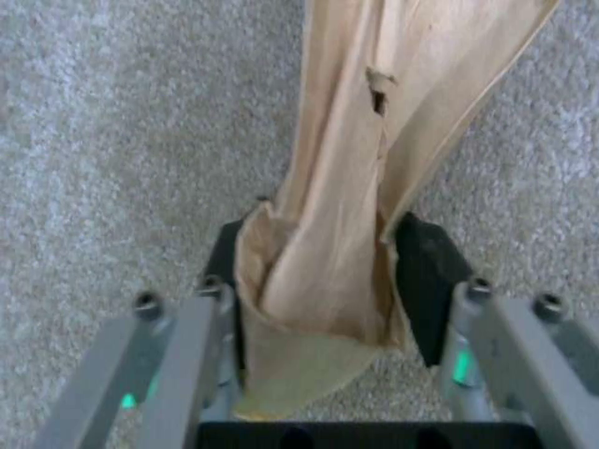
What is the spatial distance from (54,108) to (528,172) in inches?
7.91

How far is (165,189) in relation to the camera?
128 millimetres

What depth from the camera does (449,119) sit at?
11.3cm

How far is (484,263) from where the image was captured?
123 mm

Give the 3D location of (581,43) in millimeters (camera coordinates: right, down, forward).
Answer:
(112, -55, 121)

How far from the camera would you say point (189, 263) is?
0.421 feet

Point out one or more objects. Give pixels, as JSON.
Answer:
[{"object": "crumpled tan paper bag", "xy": [349, 186]}]

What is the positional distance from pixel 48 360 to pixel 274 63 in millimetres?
137

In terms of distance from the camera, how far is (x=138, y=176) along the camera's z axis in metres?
0.129

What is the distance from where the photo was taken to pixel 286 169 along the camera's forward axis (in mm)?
126

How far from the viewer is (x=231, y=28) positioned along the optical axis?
127 millimetres

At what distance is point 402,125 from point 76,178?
137 millimetres

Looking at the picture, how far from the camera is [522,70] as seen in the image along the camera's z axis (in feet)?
0.401

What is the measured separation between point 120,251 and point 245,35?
3.44 inches

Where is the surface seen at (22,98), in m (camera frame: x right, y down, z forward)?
(-0.121, -0.042, 0.131)
